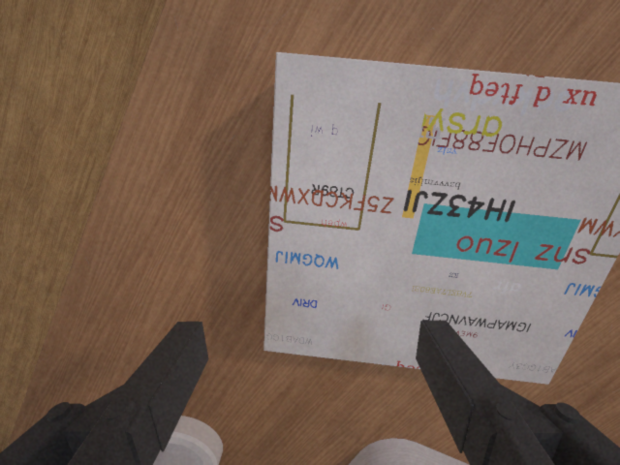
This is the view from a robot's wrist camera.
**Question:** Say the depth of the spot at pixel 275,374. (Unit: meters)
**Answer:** Roughly 0.268m.

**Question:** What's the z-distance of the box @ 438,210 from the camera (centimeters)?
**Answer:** Roughly 15.5cm.

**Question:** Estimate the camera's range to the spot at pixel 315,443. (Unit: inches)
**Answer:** Roughly 11.8in.

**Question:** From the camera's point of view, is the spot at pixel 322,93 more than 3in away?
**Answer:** Yes.

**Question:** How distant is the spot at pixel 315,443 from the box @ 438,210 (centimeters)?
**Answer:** Roughly 29.5cm.

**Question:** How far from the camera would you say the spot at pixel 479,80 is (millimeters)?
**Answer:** Roughly 132mm.

